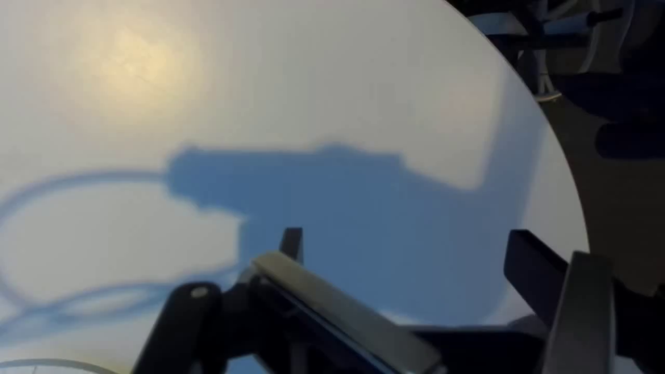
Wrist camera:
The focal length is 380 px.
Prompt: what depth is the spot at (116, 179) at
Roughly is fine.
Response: 0.28m

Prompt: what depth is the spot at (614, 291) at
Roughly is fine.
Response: 0.11m

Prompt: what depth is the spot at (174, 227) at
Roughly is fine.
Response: 0.30m

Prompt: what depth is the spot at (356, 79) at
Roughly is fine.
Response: 0.32m

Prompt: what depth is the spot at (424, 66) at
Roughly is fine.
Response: 0.34m

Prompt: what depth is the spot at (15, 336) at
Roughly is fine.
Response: 0.28m

